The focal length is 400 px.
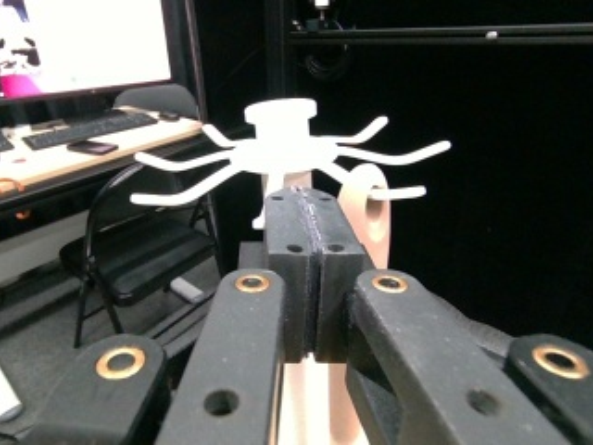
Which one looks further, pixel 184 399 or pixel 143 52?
pixel 143 52

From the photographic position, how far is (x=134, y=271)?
115.9 cm

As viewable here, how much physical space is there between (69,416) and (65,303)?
1.968 metres

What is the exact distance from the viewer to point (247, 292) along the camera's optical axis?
7.3cm

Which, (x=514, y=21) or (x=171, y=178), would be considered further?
(x=171, y=178)

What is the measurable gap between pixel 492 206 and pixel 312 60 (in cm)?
74.6

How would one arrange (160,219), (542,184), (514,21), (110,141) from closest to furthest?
(514,21)
(542,184)
(110,141)
(160,219)

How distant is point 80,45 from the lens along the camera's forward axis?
4.537ft

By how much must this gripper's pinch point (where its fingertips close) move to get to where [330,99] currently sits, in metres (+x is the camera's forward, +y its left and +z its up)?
(1.314, -0.116, 0.441)

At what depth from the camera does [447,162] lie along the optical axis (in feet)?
4.095

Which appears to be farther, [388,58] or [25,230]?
[25,230]

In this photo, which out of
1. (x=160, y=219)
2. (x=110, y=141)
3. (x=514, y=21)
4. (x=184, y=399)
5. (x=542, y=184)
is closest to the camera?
(x=184, y=399)

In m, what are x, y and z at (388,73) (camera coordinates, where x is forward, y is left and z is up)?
(1.251, -0.279, 0.458)

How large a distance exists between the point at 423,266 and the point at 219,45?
101.9cm

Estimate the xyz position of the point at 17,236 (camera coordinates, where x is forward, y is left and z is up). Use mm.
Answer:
(1456, 1068, -53)

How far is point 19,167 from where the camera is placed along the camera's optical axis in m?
1.031

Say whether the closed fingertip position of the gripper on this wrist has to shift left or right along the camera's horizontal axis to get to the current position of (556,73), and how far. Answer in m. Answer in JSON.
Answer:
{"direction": "right", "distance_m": 0.610}

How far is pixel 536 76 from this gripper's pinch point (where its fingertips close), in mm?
1131

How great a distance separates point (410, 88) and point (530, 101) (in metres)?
0.323

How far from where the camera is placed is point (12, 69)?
1.258 metres

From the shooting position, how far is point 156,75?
163.7 centimetres

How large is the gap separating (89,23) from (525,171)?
4.895ft

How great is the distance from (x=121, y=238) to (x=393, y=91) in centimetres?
100.8

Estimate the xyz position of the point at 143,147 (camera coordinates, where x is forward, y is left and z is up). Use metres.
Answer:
(1.191, 0.466, 0.229)

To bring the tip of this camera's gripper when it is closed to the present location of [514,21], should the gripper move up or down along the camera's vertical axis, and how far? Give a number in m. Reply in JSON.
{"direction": "up", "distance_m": 0.485}

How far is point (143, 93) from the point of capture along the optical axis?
1738mm

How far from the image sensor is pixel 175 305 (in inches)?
66.29
